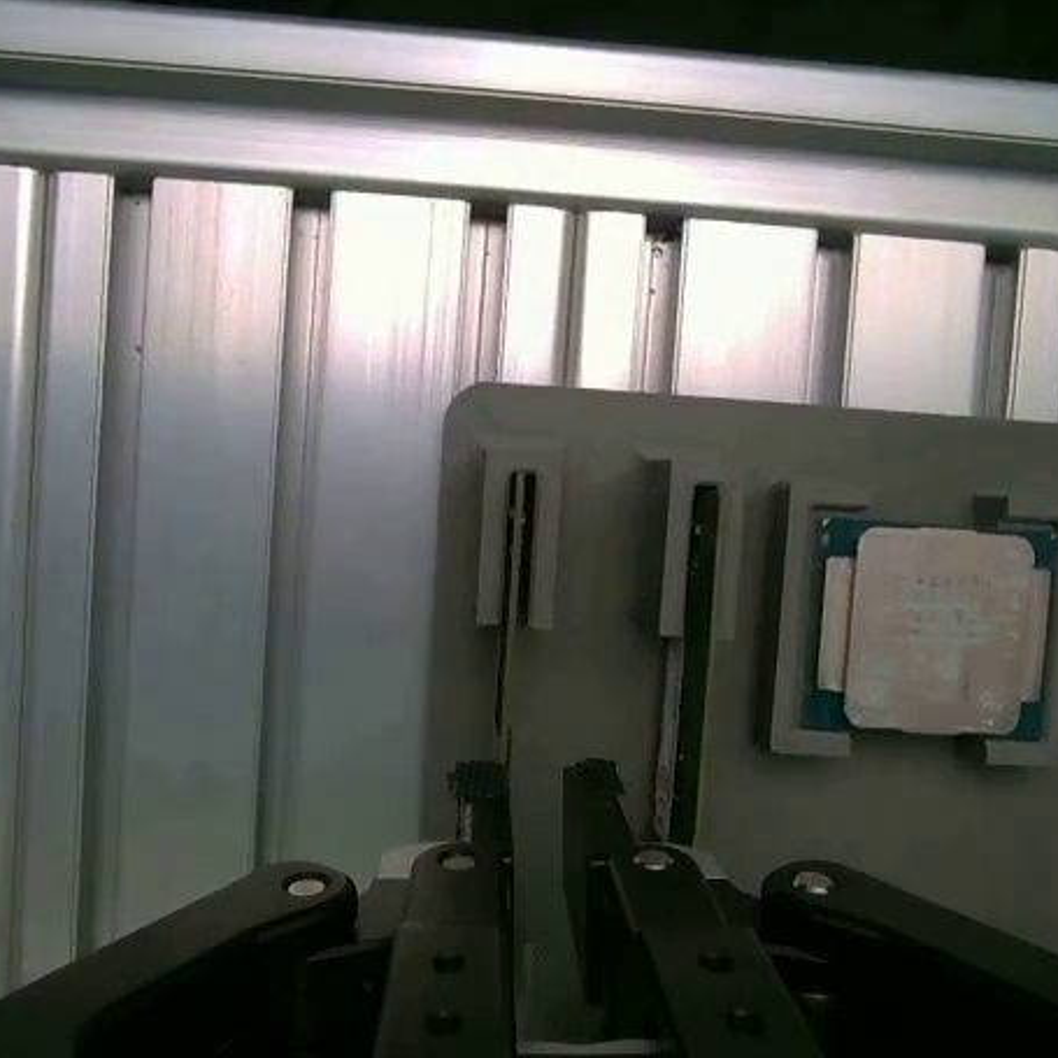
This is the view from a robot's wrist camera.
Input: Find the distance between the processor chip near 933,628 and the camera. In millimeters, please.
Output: 191 mm.
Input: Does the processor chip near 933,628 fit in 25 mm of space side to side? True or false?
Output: False.
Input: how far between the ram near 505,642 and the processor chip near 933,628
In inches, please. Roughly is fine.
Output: 4 in.
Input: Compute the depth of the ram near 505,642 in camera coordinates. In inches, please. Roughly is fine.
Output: 7 in.
